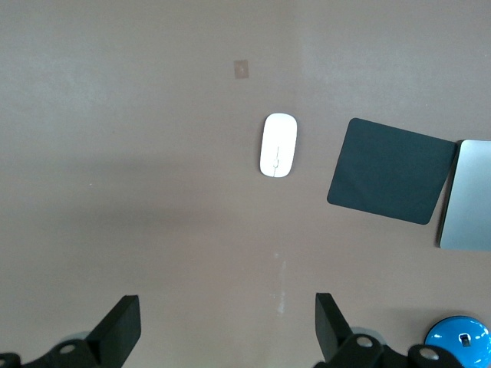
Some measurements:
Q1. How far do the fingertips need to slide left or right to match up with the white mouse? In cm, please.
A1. right 6.6 cm

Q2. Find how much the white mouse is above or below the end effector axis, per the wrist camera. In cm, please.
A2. up 13.7 cm

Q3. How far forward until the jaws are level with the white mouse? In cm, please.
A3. 36.7 cm

